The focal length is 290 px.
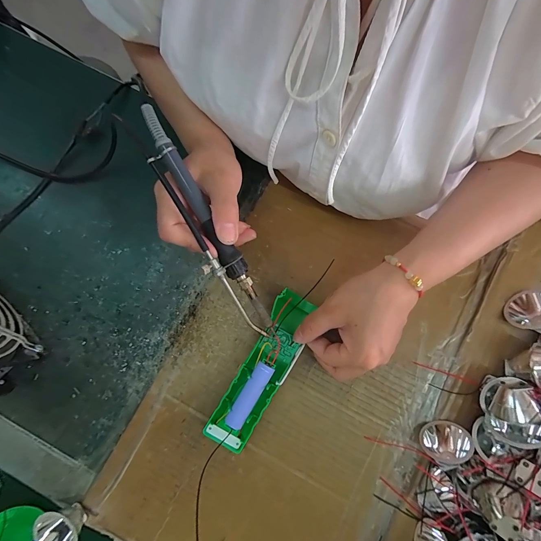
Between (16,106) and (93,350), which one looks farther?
(16,106)

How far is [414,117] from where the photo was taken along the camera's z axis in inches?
7.77

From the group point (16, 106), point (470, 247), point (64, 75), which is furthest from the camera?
point (64, 75)

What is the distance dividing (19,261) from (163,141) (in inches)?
9.38

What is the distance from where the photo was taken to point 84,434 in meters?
0.298

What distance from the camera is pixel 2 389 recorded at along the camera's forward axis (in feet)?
0.966

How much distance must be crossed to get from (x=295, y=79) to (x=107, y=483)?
0.384m

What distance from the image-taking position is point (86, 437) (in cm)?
29.7

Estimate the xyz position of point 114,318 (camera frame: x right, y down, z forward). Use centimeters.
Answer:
(-16.8, 5.3, 32.6)

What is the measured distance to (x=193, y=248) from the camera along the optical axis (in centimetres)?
24.3

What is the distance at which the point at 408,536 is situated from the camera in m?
0.252

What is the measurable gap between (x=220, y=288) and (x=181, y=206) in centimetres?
11.2

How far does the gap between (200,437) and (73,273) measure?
225 millimetres

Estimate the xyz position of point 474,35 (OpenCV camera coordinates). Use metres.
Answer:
(0.108, -0.123, 0.151)

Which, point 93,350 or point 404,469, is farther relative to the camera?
point 93,350

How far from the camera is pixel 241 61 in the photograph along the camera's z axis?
21.4 cm

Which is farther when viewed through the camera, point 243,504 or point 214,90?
point 243,504

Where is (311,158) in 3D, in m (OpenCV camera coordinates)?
(0.036, -0.095, 0.251)

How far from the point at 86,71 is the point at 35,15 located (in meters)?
0.599

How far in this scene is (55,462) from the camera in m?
0.291

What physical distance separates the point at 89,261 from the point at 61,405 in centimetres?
15.2

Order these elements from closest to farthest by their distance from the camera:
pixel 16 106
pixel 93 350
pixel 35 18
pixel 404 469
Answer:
pixel 404 469
pixel 93 350
pixel 16 106
pixel 35 18

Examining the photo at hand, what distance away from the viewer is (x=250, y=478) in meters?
0.277
